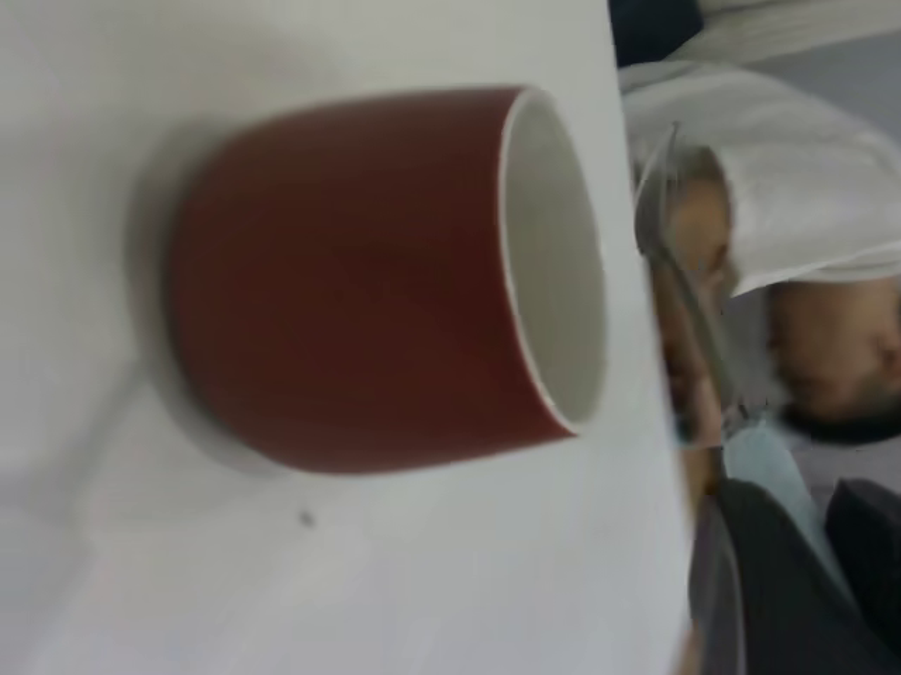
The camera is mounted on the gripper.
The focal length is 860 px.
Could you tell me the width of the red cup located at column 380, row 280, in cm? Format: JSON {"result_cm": 11.0}
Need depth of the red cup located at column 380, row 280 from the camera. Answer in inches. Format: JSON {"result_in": 6.7}
